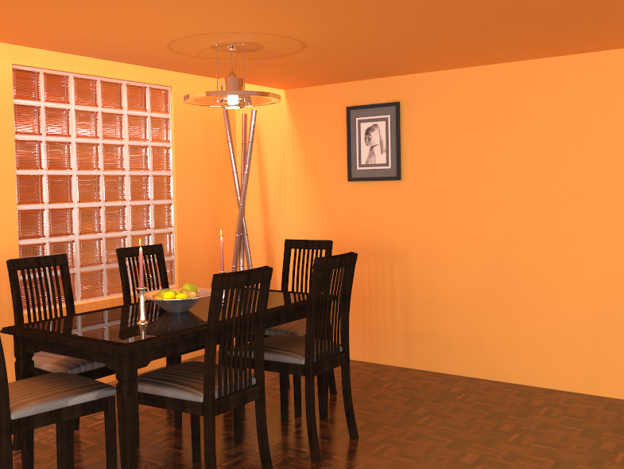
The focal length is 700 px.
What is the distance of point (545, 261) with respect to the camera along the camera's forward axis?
3685mm

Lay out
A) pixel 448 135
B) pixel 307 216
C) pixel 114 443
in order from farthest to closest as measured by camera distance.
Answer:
pixel 307 216
pixel 448 135
pixel 114 443

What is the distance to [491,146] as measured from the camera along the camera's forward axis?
12.5 ft

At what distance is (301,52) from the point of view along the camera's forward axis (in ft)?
10.9

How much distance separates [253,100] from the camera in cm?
316

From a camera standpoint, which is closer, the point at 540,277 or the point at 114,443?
the point at 114,443

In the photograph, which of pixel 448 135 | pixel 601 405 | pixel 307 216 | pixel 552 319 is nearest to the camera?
pixel 601 405

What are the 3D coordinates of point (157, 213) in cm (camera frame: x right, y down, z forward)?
(-94, -13, 429)

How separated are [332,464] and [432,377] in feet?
4.42

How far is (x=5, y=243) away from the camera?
345cm

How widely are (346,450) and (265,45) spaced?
1776mm

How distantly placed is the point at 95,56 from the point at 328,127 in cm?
157

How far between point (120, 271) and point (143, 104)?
121 centimetres

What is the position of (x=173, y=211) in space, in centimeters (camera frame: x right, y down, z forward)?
(-86, -14, 438)

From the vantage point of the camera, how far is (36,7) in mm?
2404

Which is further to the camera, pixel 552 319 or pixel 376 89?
pixel 376 89

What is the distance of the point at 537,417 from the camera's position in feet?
10.7

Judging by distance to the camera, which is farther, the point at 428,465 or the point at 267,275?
the point at 428,465

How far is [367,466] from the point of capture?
274cm

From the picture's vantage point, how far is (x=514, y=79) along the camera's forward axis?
3708 mm

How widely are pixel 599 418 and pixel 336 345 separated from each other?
4.24 feet

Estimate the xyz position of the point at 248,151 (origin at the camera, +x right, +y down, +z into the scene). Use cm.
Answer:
(-40, -51, 437)

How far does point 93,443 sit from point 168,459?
16.4 inches
